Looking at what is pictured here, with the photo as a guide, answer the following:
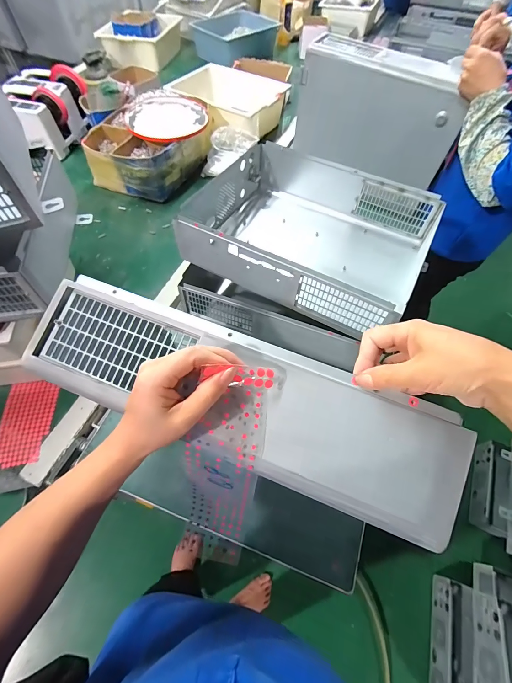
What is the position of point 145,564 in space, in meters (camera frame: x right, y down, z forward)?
(-0.421, 0.846, 1.156)

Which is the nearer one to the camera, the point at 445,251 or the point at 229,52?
the point at 445,251

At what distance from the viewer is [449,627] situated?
0.934 metres

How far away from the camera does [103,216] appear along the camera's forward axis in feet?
2.757

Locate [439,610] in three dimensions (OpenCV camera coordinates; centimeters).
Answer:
(59.6, 87.5, 99.0)

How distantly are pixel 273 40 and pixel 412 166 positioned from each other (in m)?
0.938

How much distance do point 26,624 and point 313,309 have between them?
0.497 metres

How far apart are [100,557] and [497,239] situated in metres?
1.623

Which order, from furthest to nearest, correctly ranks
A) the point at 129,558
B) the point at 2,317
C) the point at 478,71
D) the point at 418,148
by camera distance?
1. the point at 129,558
2. the point at 418,148
3. the point at 478,71
4. the point at 2,317

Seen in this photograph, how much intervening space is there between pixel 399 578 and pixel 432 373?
4.382 ft

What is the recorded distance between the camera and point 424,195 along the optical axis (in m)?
0.600

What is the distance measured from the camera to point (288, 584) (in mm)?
1036

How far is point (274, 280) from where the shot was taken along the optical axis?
1.730ft

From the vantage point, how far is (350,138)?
1.001 metres

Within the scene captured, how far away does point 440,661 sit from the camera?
0.914 metres

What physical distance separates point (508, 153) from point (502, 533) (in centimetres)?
118.2

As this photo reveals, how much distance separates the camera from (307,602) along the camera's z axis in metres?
0.966

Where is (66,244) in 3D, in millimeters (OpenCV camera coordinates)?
(-340, -174, 547)

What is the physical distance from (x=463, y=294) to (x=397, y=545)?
144.4cm

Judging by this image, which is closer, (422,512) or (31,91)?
(422,512)

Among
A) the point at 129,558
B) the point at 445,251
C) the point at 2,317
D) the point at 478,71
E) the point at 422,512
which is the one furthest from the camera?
the point at 129,558

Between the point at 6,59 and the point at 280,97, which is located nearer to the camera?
the point at 280,97

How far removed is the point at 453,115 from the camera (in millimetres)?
883
